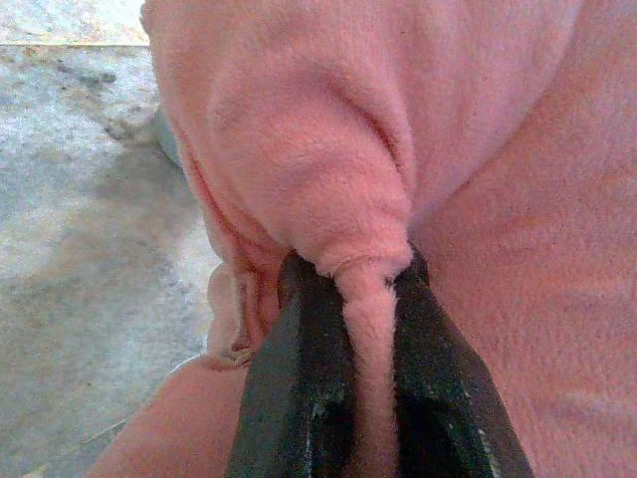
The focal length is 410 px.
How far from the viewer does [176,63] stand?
0.261 feet

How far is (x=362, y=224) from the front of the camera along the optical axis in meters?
0.068

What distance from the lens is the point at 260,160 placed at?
0.071 metres

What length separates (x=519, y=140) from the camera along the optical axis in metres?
0.091

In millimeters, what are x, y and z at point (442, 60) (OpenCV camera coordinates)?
(22, -34, 75)

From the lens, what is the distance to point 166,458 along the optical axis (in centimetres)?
8.4

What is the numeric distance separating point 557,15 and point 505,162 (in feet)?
0.098

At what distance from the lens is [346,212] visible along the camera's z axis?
0.068m

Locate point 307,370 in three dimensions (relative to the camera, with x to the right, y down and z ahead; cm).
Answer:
(-0.3, 1.8, 5.7)

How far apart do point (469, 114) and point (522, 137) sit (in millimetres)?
16

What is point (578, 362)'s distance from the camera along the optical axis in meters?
0.081

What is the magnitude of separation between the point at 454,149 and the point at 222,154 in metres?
0.048

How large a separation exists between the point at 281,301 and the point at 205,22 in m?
0.053

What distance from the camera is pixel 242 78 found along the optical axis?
7.0 cm

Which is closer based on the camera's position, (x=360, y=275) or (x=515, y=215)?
(x=360, y=275)

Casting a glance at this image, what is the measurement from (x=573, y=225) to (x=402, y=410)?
0.061 m

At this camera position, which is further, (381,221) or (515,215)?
(515,215)

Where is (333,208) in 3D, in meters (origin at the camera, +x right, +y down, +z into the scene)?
(0.002, -0.006, 0.069)

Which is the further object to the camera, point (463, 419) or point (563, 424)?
point (563, 424)

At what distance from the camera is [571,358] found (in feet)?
0.266
